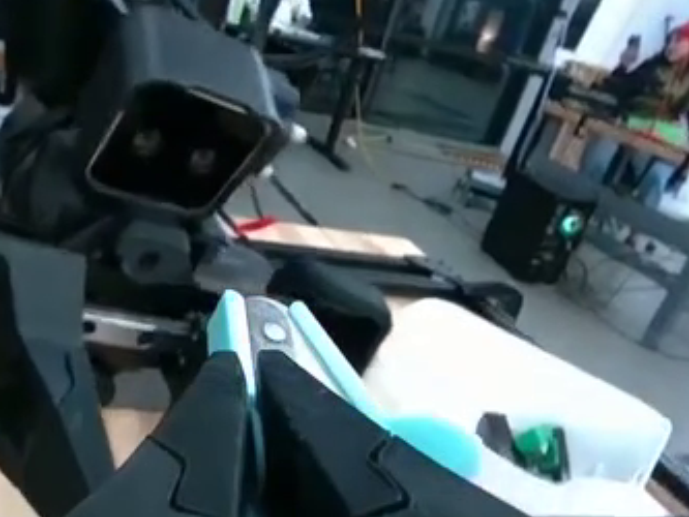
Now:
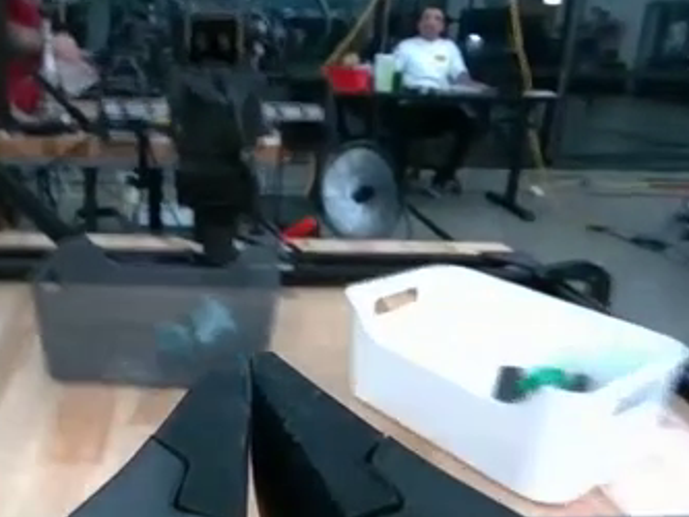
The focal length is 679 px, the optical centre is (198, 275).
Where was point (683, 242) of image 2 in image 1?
[464, 209]
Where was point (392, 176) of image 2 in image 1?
hidden
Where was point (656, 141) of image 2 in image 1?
[452, 112]
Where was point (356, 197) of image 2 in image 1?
hidden
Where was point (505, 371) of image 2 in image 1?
[489, 417]
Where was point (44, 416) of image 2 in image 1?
hidden
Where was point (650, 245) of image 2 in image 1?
[439, 208]
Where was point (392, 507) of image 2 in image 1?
on the gripper
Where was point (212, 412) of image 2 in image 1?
on the gripper
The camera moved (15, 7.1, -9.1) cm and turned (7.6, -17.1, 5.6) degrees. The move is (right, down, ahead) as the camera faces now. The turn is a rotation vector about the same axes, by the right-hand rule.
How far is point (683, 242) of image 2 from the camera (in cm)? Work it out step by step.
In image 1: (464, 209)
Lens distortion: too large to triangulate
Depth ≈ 385.7 cm
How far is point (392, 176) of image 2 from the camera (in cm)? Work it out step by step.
In image 1: hidden, so can't triangulate
Depth ≈ 350.3 cm
